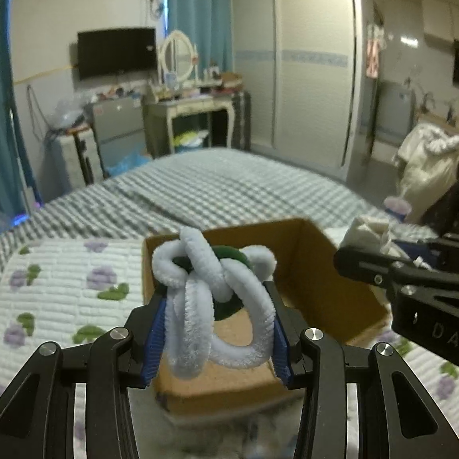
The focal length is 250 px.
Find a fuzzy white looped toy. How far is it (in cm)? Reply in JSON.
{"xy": [189, 319], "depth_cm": 8.6}
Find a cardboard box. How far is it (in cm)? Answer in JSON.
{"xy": [341, 306], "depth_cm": 24.8}
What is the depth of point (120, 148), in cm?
170.5
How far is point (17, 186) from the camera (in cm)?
149.0
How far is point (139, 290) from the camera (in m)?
0.333
